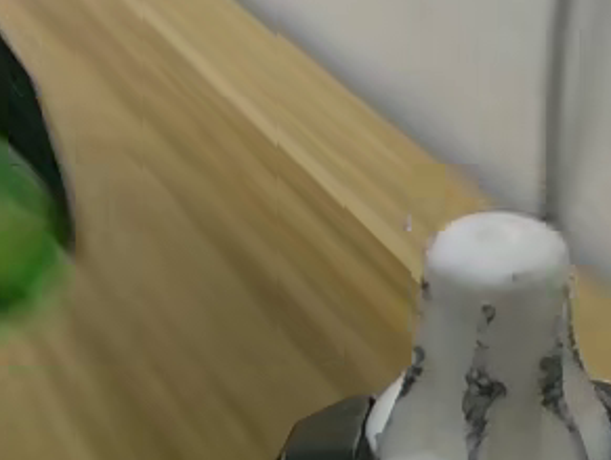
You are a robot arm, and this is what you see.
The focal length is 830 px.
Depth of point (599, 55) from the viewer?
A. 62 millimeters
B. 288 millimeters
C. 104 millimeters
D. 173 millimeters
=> B.
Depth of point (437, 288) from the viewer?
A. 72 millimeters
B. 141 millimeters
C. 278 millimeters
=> A.
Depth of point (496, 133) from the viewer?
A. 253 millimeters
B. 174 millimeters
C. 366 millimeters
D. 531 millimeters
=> C.
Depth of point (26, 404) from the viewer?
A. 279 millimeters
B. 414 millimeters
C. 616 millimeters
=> A.
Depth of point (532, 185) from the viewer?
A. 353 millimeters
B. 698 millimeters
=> A.
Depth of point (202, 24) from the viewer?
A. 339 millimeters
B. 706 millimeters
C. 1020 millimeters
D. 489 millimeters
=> D.
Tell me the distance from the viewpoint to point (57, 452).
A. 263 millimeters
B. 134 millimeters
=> A.
